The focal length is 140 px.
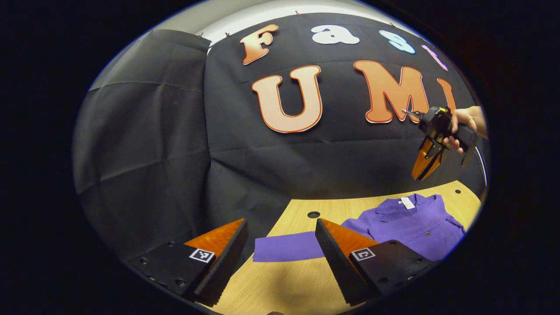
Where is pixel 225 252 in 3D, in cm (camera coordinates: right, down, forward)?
(-3.9, 7.4, 7.5)

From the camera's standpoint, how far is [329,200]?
67.9 centimetres

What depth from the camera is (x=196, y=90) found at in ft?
1.973

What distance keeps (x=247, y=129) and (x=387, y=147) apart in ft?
2.221

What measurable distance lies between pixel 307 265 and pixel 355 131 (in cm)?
57.6

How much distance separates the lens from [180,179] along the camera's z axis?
0.553 meters

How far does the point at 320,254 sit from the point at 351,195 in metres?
0.419

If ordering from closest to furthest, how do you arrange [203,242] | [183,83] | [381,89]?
[203,242]
[381,89]
[183,83]

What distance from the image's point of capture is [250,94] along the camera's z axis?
24.00 inches

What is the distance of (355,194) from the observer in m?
0.628

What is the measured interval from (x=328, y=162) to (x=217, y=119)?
625mm

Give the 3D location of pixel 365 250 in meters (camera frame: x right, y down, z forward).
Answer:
(0.059, 0.070, 0.063)

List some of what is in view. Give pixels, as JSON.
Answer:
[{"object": "garment", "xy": [415, 223]}]

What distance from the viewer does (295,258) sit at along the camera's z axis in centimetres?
32.4

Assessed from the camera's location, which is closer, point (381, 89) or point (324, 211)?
point (381, 89)

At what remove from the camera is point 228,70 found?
59.3 centimetres

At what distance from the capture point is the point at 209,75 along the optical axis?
61.1 cm
